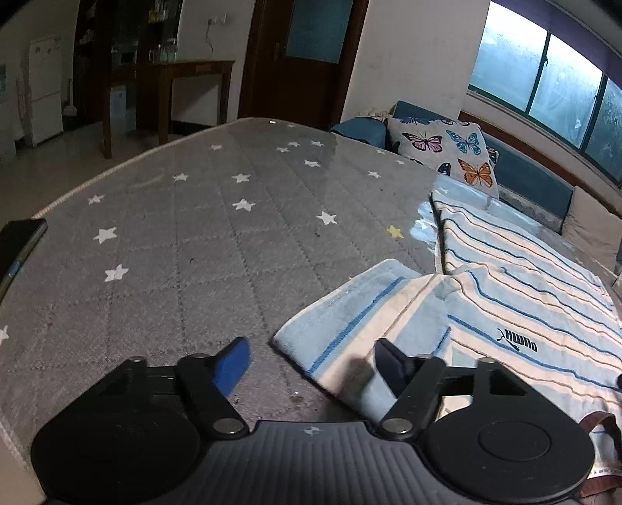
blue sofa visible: yes
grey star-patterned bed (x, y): 194,233
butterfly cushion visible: yes
